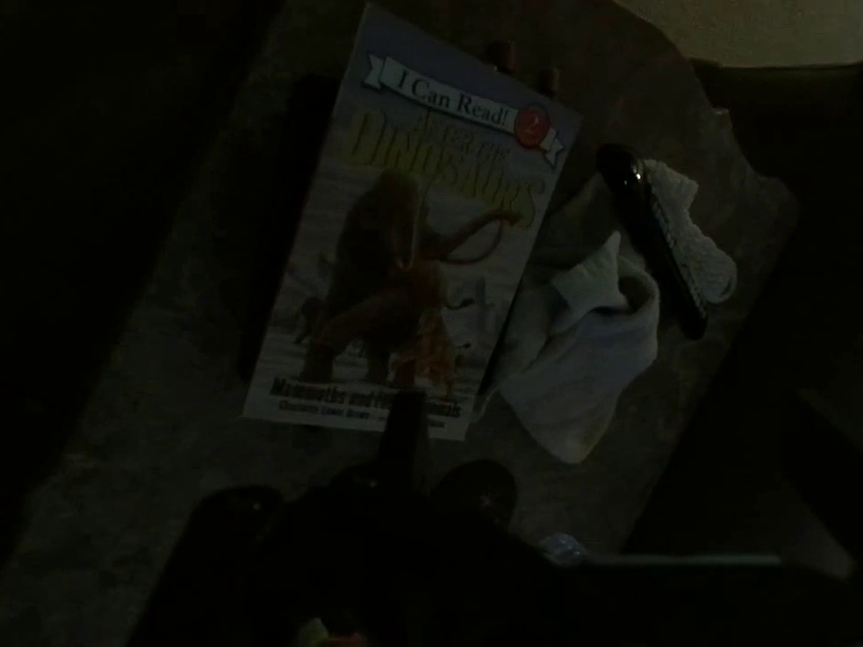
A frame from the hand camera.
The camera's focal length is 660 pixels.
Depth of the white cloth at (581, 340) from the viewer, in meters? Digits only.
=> 0.484
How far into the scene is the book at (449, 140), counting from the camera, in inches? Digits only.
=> 14.6
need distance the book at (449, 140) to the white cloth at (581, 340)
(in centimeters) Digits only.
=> 18.5
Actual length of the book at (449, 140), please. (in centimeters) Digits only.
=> 22.3
